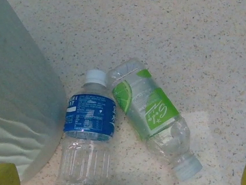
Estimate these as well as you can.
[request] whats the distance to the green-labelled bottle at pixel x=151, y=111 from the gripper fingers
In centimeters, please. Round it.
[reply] Approx. 18 centimeters.
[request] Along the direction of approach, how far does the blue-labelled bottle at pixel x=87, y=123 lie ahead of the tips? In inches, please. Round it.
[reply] Approx. 6 inches.
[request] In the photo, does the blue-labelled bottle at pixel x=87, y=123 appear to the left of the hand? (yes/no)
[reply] Yes.
